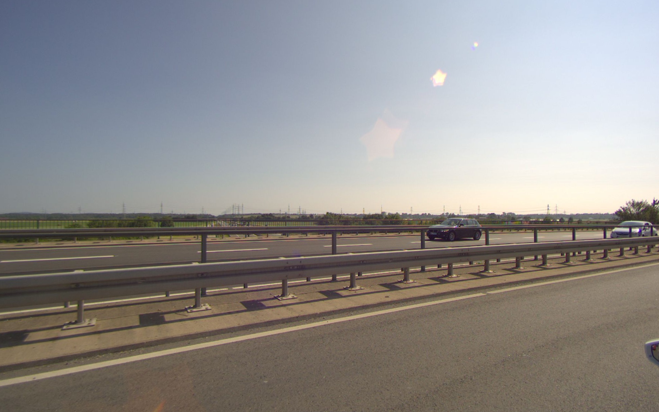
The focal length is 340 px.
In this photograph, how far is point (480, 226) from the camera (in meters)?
9.20

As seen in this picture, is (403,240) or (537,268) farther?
(403,240)

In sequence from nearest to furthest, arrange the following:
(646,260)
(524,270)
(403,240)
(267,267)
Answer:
(267,267), (524,270), (646,260), (403,240)

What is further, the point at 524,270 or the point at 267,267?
the point at 524,270

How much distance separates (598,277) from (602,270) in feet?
4.43

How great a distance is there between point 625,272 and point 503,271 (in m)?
3.65

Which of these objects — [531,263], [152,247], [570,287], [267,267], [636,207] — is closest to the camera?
[267,267]

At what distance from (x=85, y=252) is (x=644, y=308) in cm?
1577

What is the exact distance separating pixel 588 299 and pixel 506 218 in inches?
1282

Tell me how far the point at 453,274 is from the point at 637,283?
13.1 feet

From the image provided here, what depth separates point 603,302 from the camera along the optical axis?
5739mm

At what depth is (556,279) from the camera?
7.70 m

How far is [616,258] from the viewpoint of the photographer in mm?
10887

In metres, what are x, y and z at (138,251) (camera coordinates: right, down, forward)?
(-7.27, 1.65, 13.00)

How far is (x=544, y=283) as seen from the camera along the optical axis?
697 cm

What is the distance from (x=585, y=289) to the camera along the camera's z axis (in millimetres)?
6563

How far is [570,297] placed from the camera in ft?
19.8

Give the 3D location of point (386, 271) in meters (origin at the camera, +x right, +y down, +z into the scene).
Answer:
(1.28, 1.40, 7.55)

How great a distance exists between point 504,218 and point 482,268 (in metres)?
30.3

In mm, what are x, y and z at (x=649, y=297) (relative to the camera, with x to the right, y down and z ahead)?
(5871, 1608, 6165)

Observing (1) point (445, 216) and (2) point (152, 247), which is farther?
(1) point (445, 216)

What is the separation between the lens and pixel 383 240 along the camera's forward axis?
19.4 meters

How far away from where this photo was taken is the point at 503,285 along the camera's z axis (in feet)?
23.0
